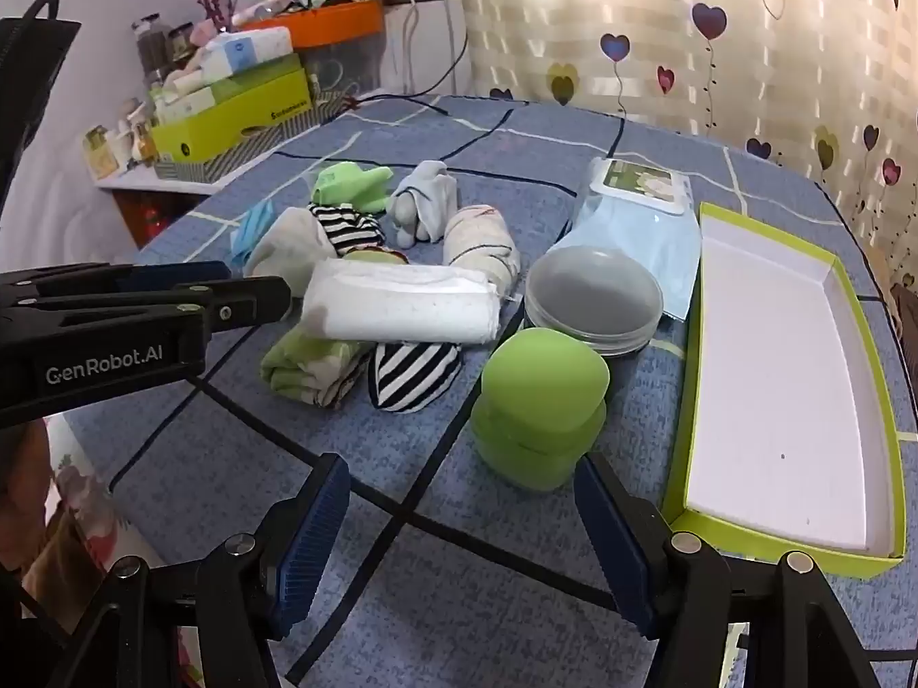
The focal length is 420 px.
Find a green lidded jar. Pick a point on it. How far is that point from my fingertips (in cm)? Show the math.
Where the fingertips would meet: pixel (462, 465), depth ≈ 12.9 cm
Green lidded jar: pixel (539, 409), depth ≈ 15.3 cm
Forward = object depth - fingertip depth = 15.3 - 12.9 = 2.4 cm
Right of the fingertips ≈ 2.9 cm
Down from the fingertips ≈ -1.4 cm
Distance = √(forward² + right² + down²) = √(2.4² + 2.9² + (-1.4)²) = 4.0 cm
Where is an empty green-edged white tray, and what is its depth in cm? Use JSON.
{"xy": [794, 392], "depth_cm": 21.0}
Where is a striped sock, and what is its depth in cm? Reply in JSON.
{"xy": [413, 375], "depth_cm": 21.7}
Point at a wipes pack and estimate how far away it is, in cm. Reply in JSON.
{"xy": [638, 215], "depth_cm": 22.6}
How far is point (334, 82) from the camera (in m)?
0.687
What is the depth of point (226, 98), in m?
0.502
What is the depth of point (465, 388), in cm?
23.3
